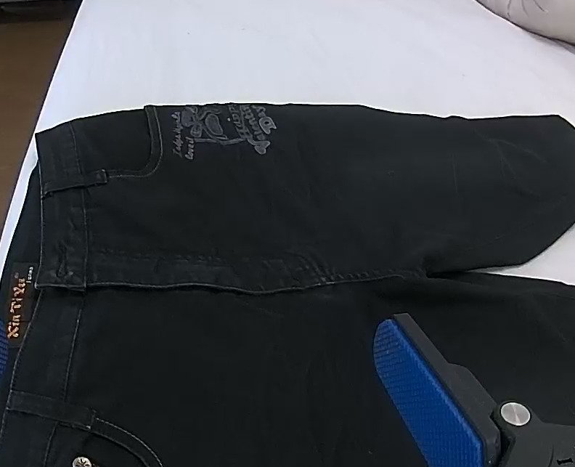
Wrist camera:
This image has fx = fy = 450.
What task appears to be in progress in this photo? The gripper appears to be about to handle or fold a pair of black trousers laid on a white surface.
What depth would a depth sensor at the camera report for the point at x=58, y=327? That's 29.5 cm.
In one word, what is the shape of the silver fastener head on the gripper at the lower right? Round
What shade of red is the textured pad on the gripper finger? The pad is blue, not red.
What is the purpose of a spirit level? A spirit level is used to check whether a surface is horizontal or vertical.
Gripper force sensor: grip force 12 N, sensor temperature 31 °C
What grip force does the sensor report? The sensor reports a grip force of 12 N.
